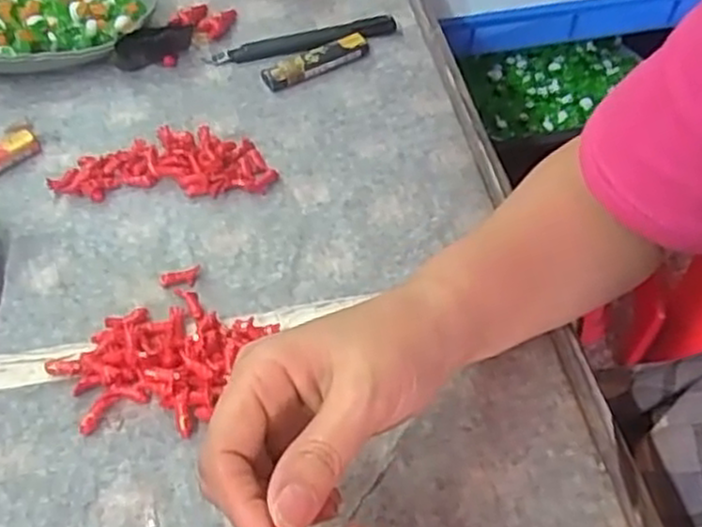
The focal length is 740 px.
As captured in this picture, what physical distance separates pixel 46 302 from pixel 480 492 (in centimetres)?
24.9

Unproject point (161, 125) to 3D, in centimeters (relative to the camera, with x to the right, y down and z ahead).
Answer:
(-13.0, -9.5, 49.5)

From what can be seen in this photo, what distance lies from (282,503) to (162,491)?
12.2cm

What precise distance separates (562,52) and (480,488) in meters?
0.68

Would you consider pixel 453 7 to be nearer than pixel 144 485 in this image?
No

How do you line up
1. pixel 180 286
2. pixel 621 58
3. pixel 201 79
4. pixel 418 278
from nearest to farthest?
pixel 418 278 < pixel 180 286 < pixel 201 79 < pixel 621 58

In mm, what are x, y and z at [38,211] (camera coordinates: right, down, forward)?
(-194, -33, 449)

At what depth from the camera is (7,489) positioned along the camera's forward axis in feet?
1.12

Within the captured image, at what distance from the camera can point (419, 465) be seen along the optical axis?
1.151ft

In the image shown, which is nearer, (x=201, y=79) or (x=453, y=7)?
(x=201, y=79)

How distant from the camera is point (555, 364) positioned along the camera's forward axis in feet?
1.25

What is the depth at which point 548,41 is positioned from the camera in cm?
84.3

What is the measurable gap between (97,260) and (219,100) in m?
0.15

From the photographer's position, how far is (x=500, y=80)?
879 millimetres

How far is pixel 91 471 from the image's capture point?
1.144 ft

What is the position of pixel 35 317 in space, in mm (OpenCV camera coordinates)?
(-174, 29, 403)

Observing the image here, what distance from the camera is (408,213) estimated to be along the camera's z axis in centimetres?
44.4

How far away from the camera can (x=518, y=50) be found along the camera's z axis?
0.89 metres

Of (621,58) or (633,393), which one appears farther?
(621,58)

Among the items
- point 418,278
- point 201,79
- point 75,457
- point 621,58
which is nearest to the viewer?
point 418,278

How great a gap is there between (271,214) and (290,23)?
0.647ft

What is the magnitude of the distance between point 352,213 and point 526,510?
190mm

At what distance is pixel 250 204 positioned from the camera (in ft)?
1.48
